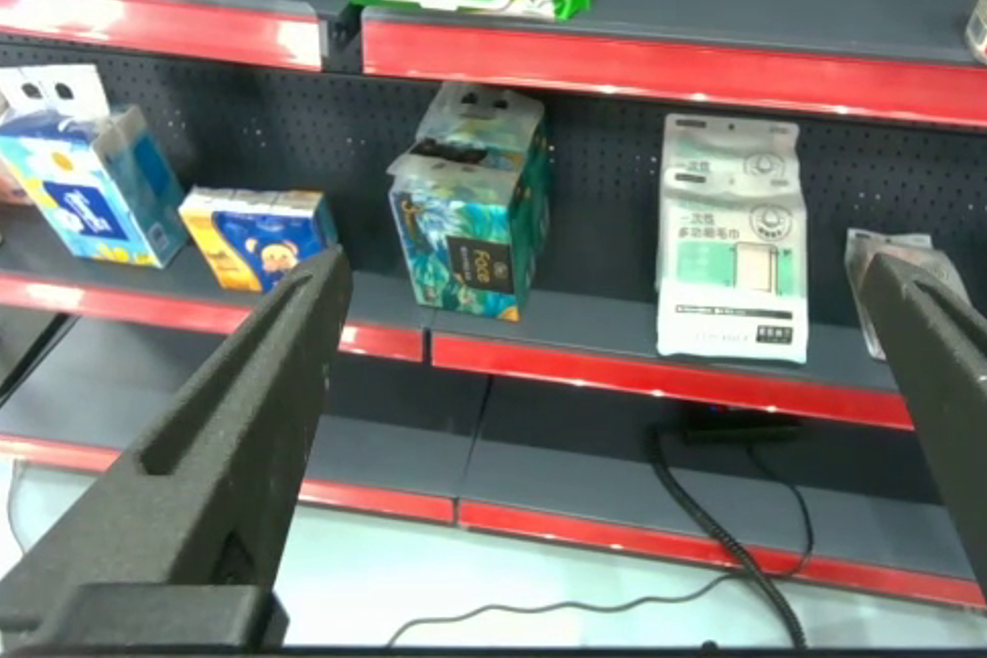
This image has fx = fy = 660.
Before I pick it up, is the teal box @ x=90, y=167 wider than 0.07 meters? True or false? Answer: true
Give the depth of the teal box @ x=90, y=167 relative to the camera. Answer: roughly 74.8 centimeters
